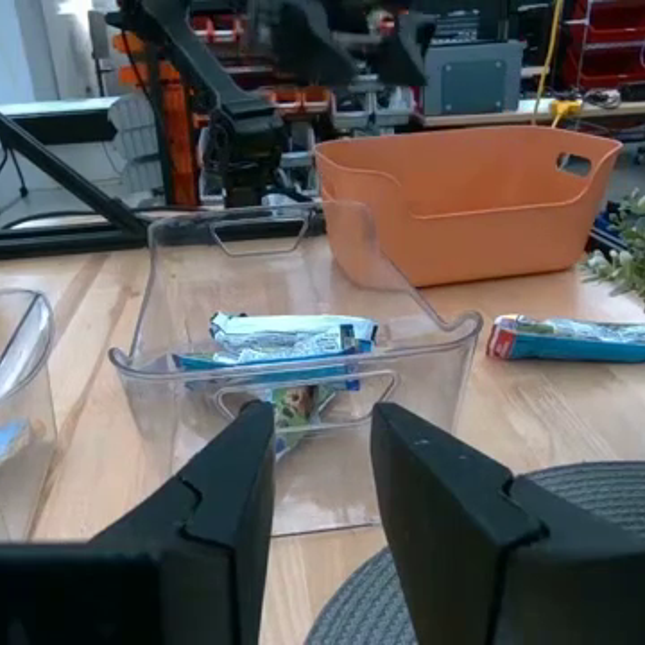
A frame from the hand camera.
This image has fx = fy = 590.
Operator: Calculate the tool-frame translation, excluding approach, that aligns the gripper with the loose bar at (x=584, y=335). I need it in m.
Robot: 0.215 m right, 0.098 m down.
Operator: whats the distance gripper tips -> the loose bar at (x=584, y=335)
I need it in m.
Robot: 0.375 m.
